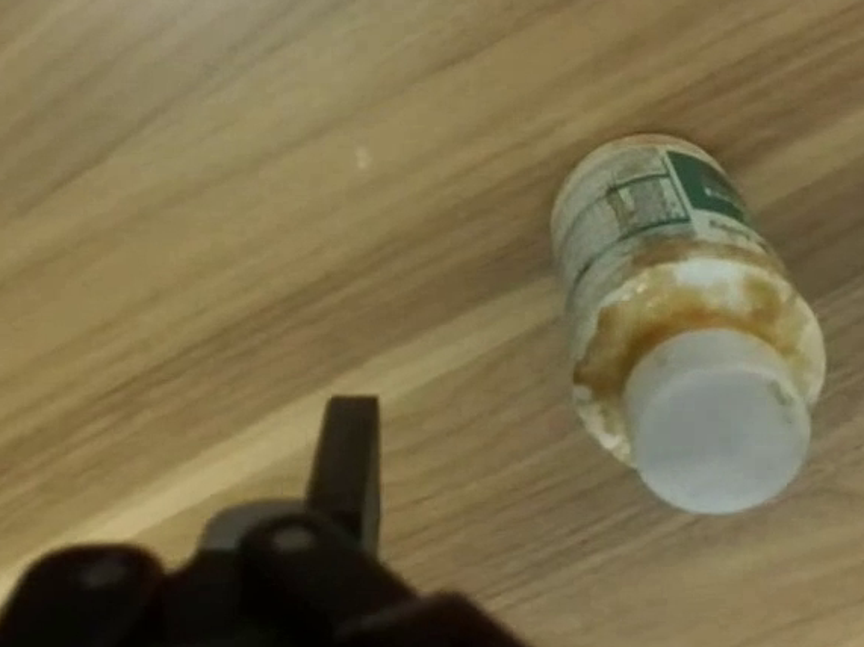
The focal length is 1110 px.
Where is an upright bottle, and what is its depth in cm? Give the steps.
Pixel: (671, 259)
Edges: (570, 395), (782, 263)
Apparent span = √((782 - 570)² + (395 - 263)²) = 250 px
True span ≈ 4.0 cm
Depth = focal length × true span / apparent span = 1110 × 4.0 / 250 = 17.8 cm
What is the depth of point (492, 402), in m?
0.274
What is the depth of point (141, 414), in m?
0.280
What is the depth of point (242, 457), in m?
0.284
